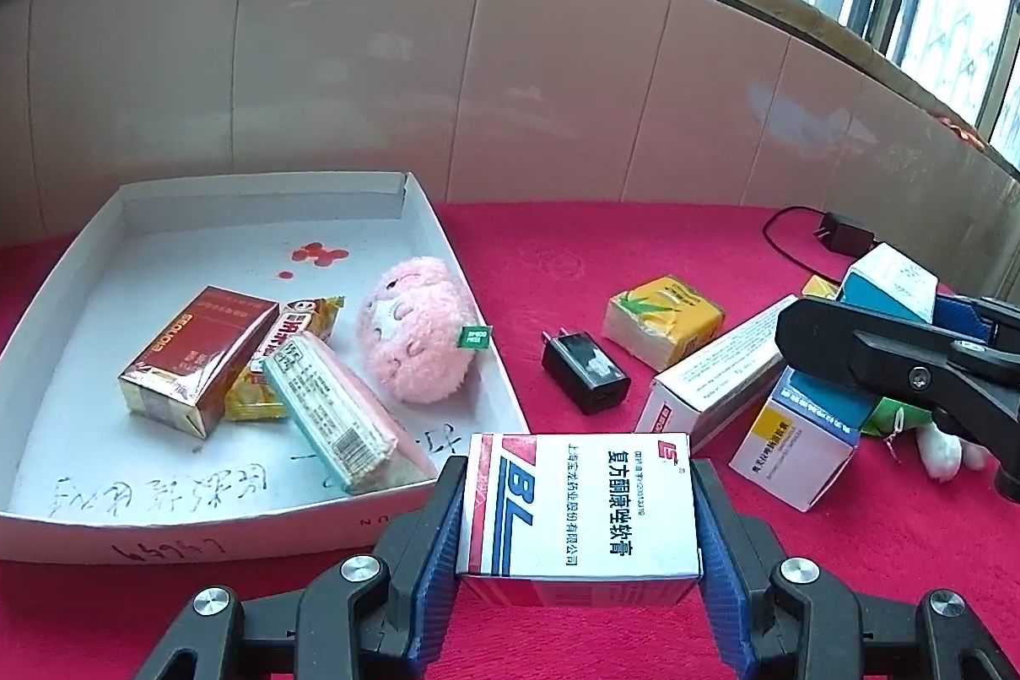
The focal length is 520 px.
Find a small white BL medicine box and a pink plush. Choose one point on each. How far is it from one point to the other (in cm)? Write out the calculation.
Small white BL medicine box: at (566, 519), depth ≈ 10.0 cm
Pink plush: at (421, 305), depth ≈ 22.5 cm
Difference in the image plane ≈ 8.6 cm
Depth difference = 22.5 - 10.0 = 12.5 cm
Straight-line distance = √(difference in the image plane² + depth difference²) = √(8.6² + 12.5²) = 15.2 cm
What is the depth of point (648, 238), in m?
0.488
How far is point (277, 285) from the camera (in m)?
0.292
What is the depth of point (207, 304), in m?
0.225
